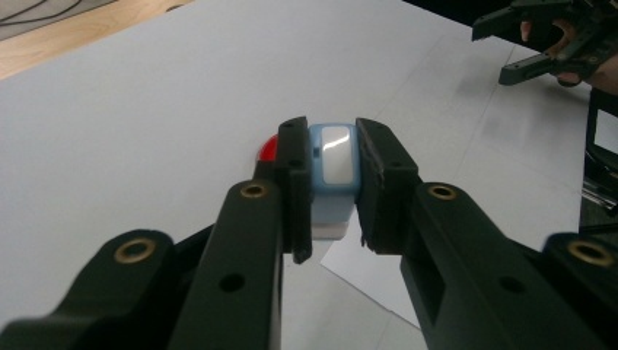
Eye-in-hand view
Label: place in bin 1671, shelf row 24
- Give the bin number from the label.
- The bin number is 1671.
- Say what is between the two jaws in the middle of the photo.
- A light-blue and white object is between the two dark jaws.
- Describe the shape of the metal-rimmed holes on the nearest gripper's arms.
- The metal-rimmed holes are round.
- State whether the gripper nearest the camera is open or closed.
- Closed on an object
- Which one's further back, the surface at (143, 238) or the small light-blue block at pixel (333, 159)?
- The small light-blue block at pixel (333, 159).
